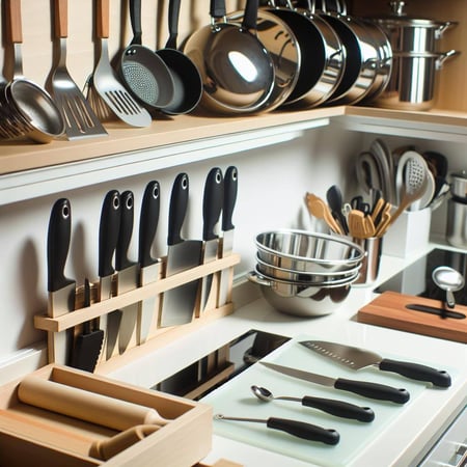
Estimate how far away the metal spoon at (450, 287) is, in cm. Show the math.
Opposite edges: (434, 268), (454, 306)
Physical size across the line of sight: about 8.8 cm
Size in pixels = sqrt((454 - 434)^2 + (306 - 268)^2) = 43 px
Focal length: about 1160 px
Distance = focal length * physical size / size in pixels = 1160 * 8.8 / 43 = 237.4 cm
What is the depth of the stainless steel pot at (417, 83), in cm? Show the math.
Opposite edges: (375, 104), (460, 52)
Physical size across the line of sight: about 21.7 cm
Size in pixels = sqrt((460 - 375)^2 + (104 - 52)^2) = 100 px
Distance = focal length * physical size / size in pixels = 1160 * 21.7 / 100 = 251.7 cm
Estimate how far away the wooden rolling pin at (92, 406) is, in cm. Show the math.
Opposite edges: (19, 385), (163, 425)
Physical size across the line of sight: about 22.6 cm
Size in pixels = sqrt((163 - 19)^2 + (425 - 385)^2) = 149 px
Distance = focal length * physical size / size in pixels = 1160 * 22.6 / 149 = 175.9 cm
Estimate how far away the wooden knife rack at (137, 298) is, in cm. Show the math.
Opposite edges: (35, 328), (239, 262)
Physical size across the line of sight: about 37.8 cm
Size in pixels = sqrt((239 - 35)^2 + (328 - 262)^2) = 214 px
Distance = focal length * physical size / size in pixels = 1160 * 37.8 / 214 = 204.9 cm
